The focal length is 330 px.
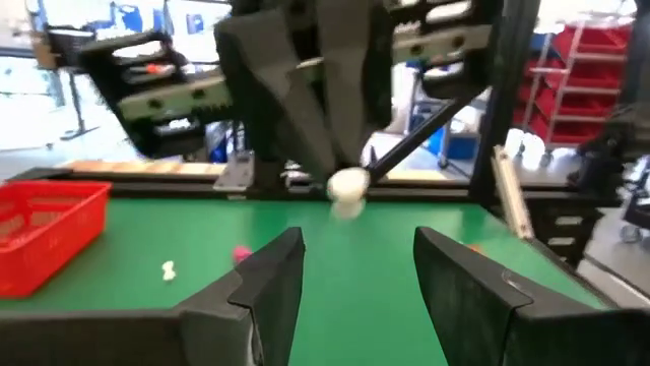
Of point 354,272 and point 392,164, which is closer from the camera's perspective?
point 354,272

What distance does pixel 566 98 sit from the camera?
351.2 centimetres

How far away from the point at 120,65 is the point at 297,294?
0.129m

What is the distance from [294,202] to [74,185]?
28.5 centimetres

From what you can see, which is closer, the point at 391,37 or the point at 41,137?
the point at 391,37

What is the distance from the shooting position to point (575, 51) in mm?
3338

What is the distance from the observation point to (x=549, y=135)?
365.2 cm

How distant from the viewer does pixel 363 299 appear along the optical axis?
1.051ft

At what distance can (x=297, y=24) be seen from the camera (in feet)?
0.445

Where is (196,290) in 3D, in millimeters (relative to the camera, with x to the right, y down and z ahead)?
(-126, 100, 314)

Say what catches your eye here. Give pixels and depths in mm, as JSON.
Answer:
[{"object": "tiny white stick-like plastic trinket", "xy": [346, 190], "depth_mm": 106}]

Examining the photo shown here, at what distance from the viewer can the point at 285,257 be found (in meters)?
0.083

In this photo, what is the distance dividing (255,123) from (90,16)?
13.709 ft

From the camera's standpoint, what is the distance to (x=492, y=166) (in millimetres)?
541

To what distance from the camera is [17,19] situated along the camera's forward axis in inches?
118.81

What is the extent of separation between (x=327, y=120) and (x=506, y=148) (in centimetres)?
50.2

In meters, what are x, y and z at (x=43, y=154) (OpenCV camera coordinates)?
(-2.312, -0.257, 2.644)
